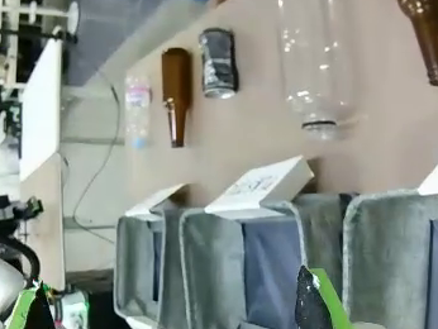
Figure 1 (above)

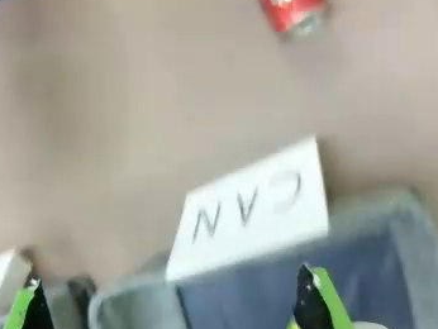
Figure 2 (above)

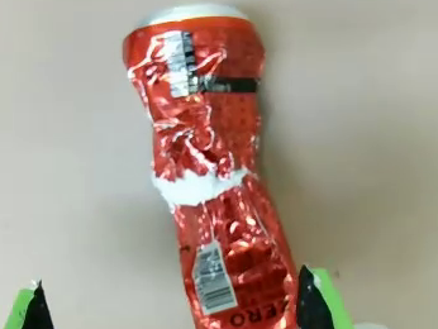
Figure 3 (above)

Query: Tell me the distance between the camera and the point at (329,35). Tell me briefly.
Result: Close to 18.2 cm.
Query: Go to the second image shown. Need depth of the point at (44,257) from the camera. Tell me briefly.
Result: I'd estimate 49.0 cm.
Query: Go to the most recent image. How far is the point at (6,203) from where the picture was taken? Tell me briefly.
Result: Somewhere near 21.9 cm.
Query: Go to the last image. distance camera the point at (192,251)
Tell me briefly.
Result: Its depth is about 15.5 cm.
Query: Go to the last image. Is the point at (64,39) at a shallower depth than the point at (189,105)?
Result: No.
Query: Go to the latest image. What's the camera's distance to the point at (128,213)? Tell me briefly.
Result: Roughly 20.8 cm from the viewpoint.
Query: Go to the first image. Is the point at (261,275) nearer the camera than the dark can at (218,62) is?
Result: Yes.
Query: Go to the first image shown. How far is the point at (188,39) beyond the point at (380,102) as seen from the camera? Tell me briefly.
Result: The point at (188,39) is 41.2 cm farther back.
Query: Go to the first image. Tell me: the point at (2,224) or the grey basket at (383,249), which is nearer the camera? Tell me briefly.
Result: The grey basket at (383,249) is nearer.
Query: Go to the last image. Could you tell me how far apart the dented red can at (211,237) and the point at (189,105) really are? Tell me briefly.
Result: They're about 4.5 cm apart.
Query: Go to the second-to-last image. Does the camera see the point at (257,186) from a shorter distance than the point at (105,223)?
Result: Yes.
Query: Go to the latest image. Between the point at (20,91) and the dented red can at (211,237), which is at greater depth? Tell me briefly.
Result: Looks like the point at (20,91).
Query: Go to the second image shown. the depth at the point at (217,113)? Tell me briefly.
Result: It's roughly 42.2 cm from the lens.
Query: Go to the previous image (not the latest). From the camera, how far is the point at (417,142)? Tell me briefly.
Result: Close to 36.5 cm.
